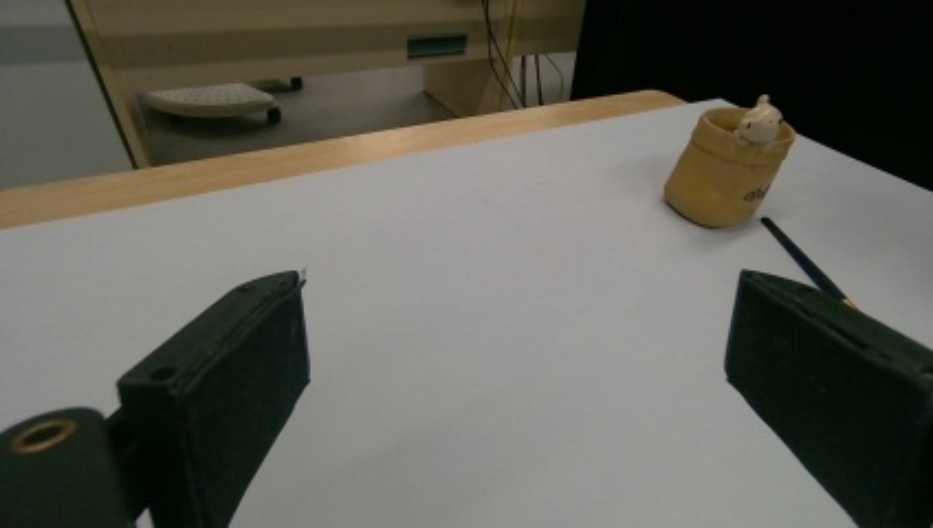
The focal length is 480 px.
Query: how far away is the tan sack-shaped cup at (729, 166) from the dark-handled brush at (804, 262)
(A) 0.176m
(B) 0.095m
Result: B
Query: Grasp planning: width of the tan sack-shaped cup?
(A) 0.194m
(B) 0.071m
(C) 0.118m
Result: B
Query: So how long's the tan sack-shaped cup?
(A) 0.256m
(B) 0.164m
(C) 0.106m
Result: C
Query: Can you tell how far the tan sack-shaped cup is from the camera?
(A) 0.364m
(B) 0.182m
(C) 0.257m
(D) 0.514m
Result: A
